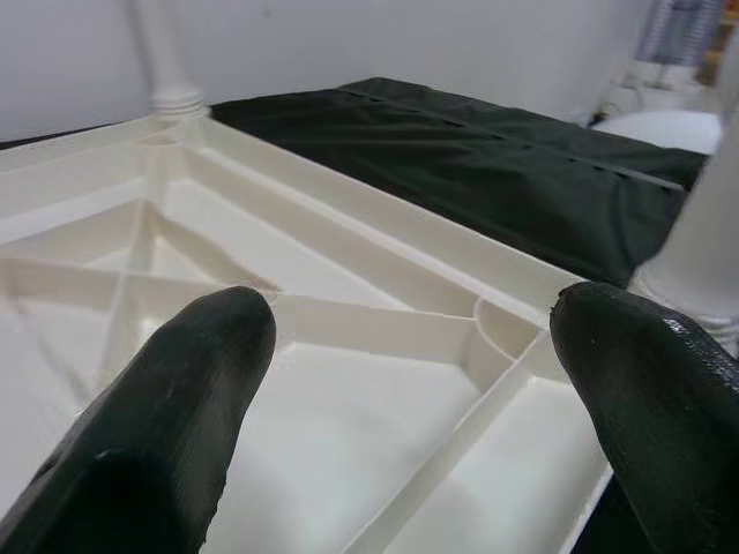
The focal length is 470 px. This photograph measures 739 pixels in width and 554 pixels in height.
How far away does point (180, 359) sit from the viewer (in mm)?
66

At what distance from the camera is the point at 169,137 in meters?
0.41

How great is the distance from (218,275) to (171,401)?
0.732ft

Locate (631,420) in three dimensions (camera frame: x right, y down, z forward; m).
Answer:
(0.041, 0.023, 0.074)

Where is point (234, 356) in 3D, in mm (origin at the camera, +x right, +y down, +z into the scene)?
(-24, 13, 79)

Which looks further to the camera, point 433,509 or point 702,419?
point 433,509

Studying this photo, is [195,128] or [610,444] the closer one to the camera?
[610,444]

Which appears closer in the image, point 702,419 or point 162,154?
point 702,419

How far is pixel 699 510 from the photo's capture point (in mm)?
63

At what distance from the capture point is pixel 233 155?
0.39 metres

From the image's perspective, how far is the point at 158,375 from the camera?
63mm

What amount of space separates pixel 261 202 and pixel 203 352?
28.2 centimetres

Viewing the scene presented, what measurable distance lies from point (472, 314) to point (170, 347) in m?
0.18

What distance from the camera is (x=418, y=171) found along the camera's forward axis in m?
0.43

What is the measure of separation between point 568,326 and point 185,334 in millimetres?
73

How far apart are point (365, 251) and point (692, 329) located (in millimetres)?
217

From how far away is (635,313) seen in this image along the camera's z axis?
0.258ft

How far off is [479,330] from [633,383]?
0.13m

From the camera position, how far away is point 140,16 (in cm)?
43.0

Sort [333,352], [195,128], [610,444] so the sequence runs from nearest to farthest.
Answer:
1. [610,444]
2. [333,352]
3. [195,128]

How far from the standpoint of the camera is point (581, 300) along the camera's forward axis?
3.66 inches

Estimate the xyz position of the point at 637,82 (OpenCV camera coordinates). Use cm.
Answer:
(56.8, -42.1, 101.1)

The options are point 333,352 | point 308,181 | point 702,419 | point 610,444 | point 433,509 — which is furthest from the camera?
point 308,181
